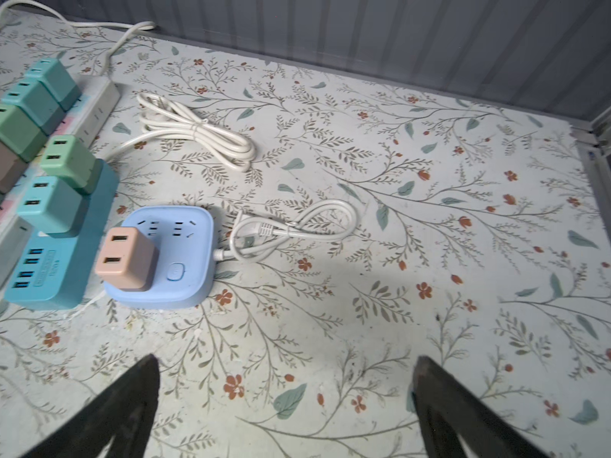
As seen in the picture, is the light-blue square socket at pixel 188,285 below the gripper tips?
no
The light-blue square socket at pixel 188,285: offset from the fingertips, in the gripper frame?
left: 0.089m, down: 0.069m, forward: 0.129m
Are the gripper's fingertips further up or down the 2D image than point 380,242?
down
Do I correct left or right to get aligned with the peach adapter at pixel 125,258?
left
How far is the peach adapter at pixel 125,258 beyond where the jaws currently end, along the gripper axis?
0.110m
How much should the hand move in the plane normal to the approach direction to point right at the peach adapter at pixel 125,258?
left: 0.125m, down: 0.028m
